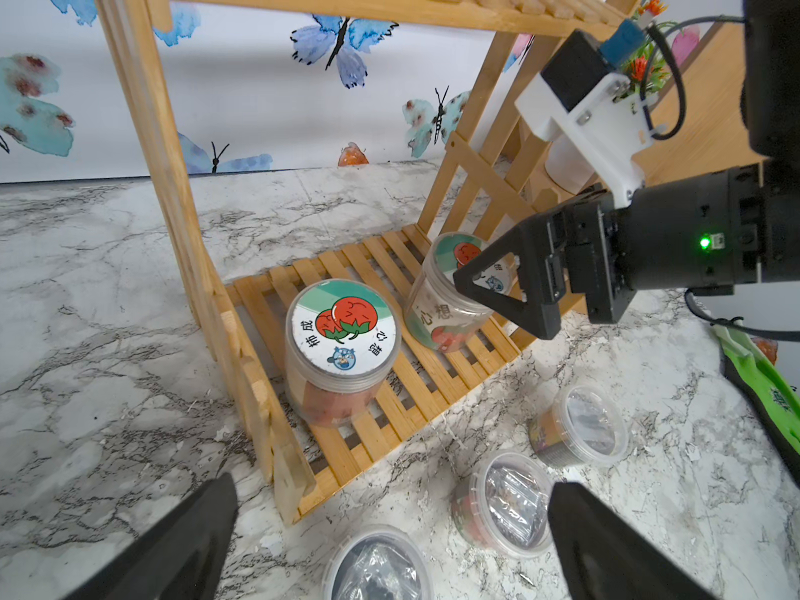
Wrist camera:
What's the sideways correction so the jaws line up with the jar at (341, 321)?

35 millimeters to the left.

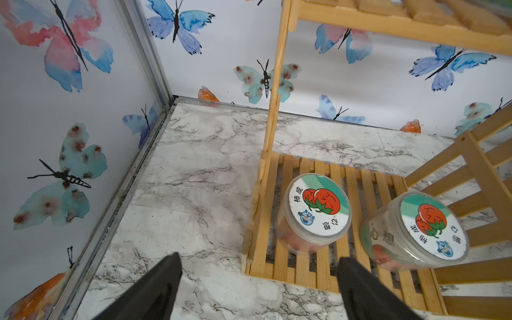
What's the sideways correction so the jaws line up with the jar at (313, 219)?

63 millimeters to the right.

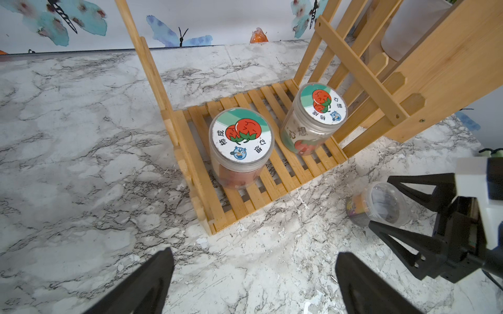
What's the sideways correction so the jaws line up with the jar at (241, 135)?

15 millimeters to the left.

